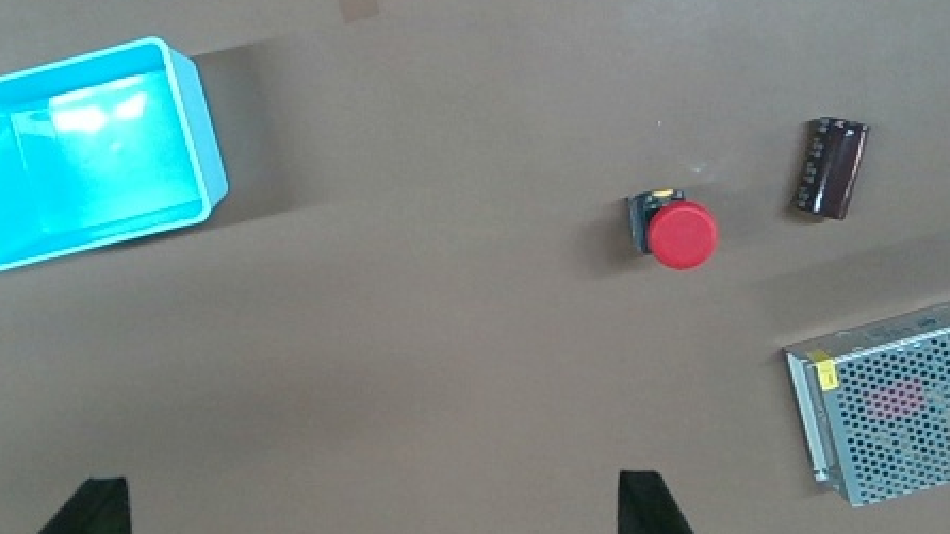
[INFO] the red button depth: 46.0 cm
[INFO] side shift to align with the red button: 15.0 cm right
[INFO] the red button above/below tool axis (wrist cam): 0.9 cm up
